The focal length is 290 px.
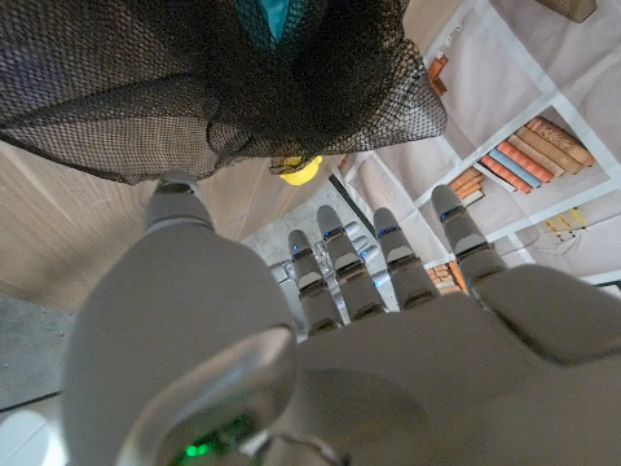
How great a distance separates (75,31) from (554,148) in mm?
626

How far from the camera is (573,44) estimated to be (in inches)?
16.08

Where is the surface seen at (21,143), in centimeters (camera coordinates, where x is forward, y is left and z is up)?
(21.0, 20.8, 5.9)

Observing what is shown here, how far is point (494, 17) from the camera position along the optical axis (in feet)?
1.520

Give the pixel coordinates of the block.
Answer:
(273, 16)

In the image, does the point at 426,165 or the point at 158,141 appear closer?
the point at 158,141

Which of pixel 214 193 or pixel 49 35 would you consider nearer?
pixel 49 35

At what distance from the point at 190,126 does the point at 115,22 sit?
0.126 meters

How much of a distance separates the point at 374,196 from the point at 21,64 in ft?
2.655

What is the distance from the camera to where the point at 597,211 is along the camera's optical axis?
47.5 centimetres

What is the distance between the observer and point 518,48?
0.458 m

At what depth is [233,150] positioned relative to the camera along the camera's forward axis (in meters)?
0.376

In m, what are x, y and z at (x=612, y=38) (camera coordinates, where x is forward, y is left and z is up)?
(0.379, -0.393, 0.232)

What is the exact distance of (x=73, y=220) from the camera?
0.319 metres

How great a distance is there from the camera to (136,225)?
418 mm

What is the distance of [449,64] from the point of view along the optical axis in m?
0.546

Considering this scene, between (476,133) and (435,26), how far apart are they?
196mm

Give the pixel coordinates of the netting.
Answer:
(163,78)

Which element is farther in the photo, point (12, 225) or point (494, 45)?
point (494, 45)
